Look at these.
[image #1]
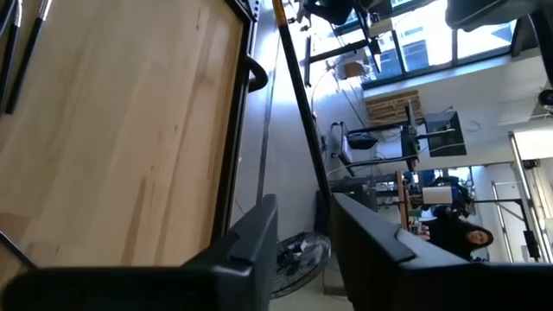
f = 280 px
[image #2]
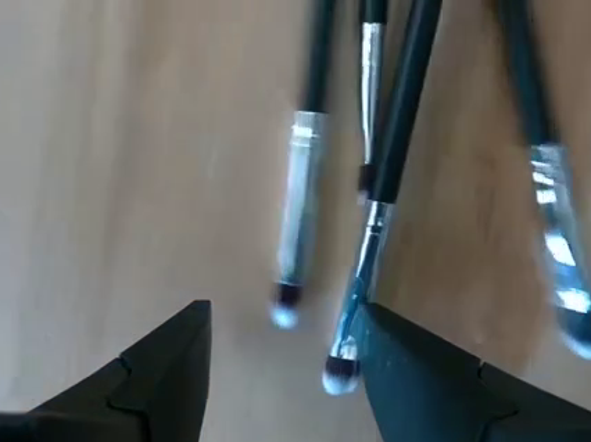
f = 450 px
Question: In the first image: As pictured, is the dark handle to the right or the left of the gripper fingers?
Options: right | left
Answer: left

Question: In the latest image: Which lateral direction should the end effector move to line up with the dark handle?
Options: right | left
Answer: right

